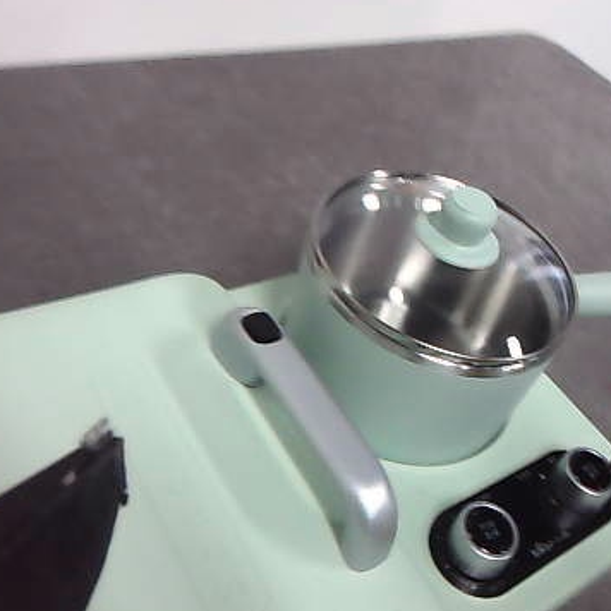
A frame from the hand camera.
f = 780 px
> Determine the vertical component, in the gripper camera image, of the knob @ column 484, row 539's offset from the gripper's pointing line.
19 cm down
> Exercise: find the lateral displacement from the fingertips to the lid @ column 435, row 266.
3 cm right
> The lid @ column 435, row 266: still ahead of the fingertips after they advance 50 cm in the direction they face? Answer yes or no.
no
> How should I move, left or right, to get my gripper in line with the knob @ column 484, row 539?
right
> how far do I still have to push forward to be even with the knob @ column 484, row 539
21 cm
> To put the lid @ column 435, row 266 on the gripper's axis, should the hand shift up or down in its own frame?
down
